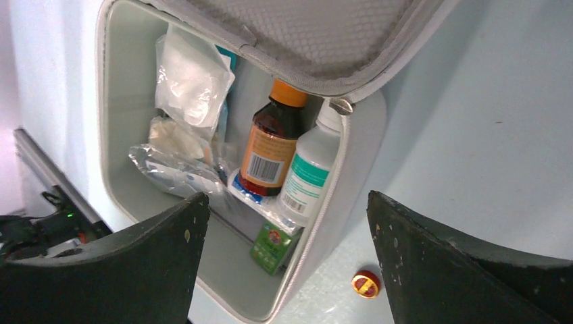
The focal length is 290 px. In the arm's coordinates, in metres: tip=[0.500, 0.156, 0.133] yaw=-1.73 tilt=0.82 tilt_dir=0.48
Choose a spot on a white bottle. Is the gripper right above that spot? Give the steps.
White bottle: pixel (317, 143)
Where the gripper would land: (362, 154)
Offset right in the picture ≈ -0.020 m
Offset up in the picture ≈ 0.015 m
Picture right, in the arm's axes = (cos(yaw), sin(yaw)) = (cos(-1.73), sin(-1.73)) = (-0.159, -0.987)
Picture up, in the arm's axes = (-sin(yaw), cos(yaw)) = (0.987, -0.159)
Move = offset right · picture right + offset up · picture up = -0.020 · (-0.159, -0.987) + 0.015 · (0.987, -0.159) = (0.018, 0.017) m
Goal = tip + move = (0.500, 0.156) + (0.018, 0.017) = (0.518, 0.173) m
Length of the move = √(0.018² + 0.017²) = 0.025 m
Lined up (within 0.02 m)? 0.025 ≥ 0.02, so no
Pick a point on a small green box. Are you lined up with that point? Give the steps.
Small green box: pixel (273, 246)
Where the gripper would land: (362, 154)
Offset right in the picture ≈ -0.077 m
Offset up in the picture ≈ -0.097 m
Picture right, in the arm's axes = (cos(yaw), sin(yaw)) = (cos(-1.73), sin(-1.73)) = (-0.159, -0.987)
Picture up, in the arm's axes = (-sin(yaw), cos(yaw)) = (0.987, -0.159)
Move = offset right · picture right + offset up · picture up = -0.077 · (-0.159, -0.987) + (-0.097) · (0.987, -0.159) = (-0.083, 0.091) m
Goal = tip + move = (0.500, 0.156) + (-0.083, 0.091) = (0.417, 0.247) m
Length of the move = √((-0.083)² + 0.091²) = 0.123 m
Lined up (within 0.02 m)? 0.123 ≥ 0.02, so no
